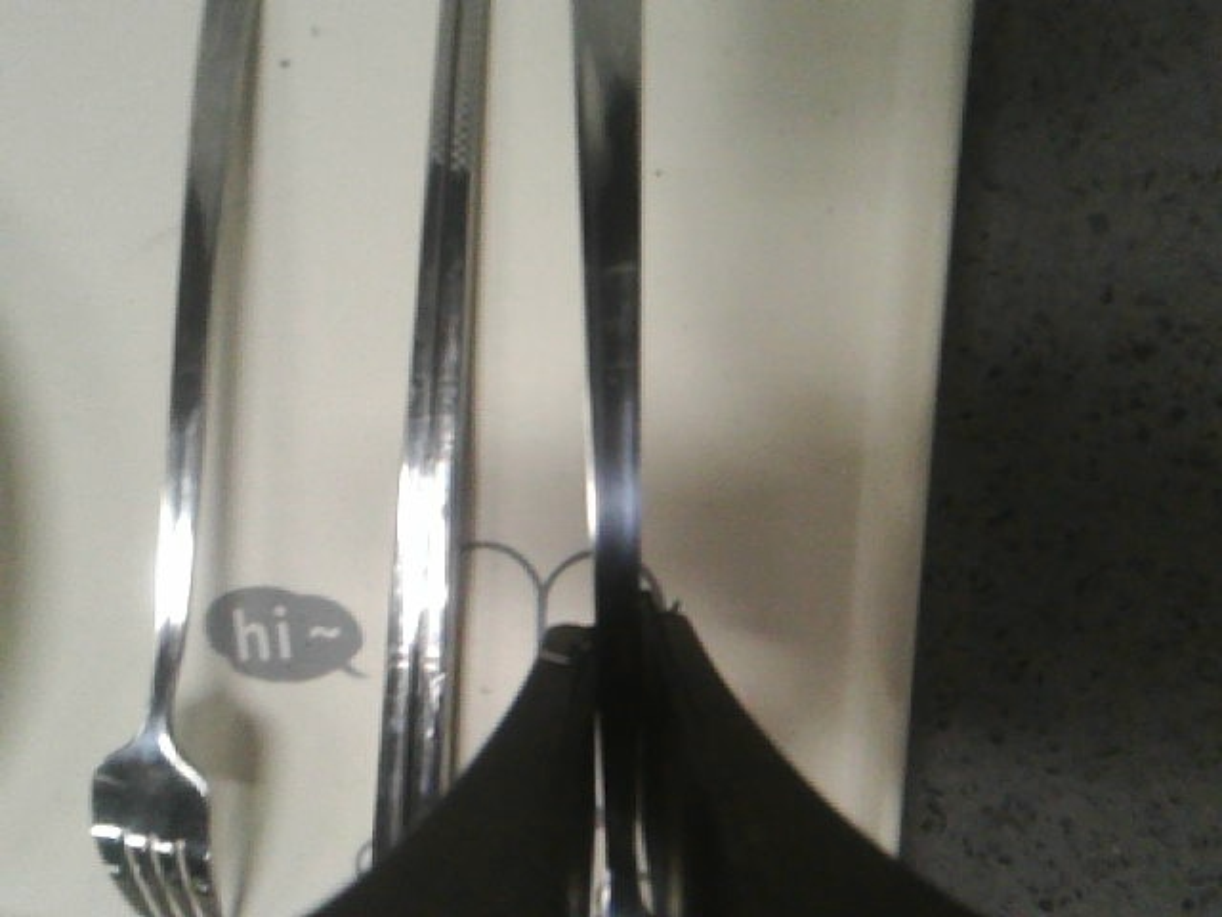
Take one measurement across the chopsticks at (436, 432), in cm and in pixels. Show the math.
Actual size ≈ 1.2 cm
Edges: (405, 430), (472, 435)
Apparent size = √((472 - 405)² + (435 - 430)²) = 67 px
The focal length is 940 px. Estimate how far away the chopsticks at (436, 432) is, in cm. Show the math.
Distance from the camera = focal length × actual size / apparent size = 940 × 1.2 / 67 = 16.8 cm
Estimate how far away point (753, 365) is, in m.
0.158
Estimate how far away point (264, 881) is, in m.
0.186
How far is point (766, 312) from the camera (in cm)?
15.7
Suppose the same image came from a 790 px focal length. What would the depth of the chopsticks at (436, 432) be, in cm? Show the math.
Distance from the camera = focal length × actual size / apparent size = 790 × 1.2 / 67 = 14.1 cm
